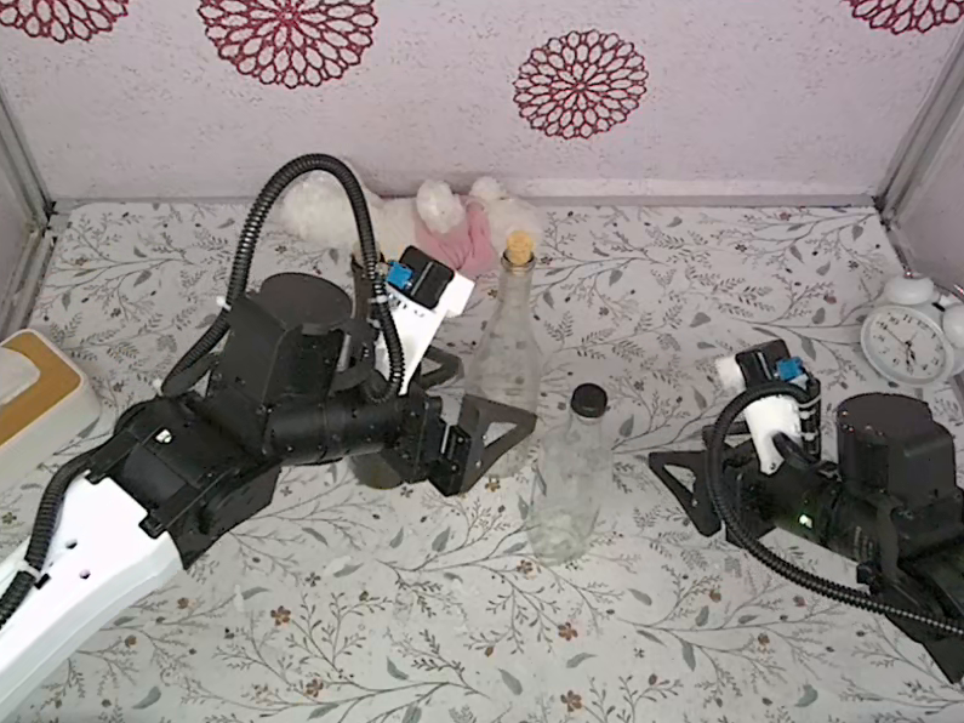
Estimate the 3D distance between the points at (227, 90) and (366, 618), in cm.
66.2
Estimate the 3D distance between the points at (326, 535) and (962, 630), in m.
0.59
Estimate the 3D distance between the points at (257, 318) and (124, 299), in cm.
69.2
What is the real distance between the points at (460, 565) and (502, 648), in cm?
9.2
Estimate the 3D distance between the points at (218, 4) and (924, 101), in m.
0.89
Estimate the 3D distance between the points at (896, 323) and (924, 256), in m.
0.28
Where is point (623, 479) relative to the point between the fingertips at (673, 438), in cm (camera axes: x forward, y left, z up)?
20.9, -0.4, -7.9
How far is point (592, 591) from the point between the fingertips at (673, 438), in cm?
22.7
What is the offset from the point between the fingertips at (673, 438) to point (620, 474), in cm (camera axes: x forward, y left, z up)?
21.9, -0.2, -7.6
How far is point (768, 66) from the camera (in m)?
1.12
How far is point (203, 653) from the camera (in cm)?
86.0
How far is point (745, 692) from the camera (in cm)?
83.6
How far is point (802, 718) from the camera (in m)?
0.82
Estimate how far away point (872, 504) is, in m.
0.58
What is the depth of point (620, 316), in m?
1.12
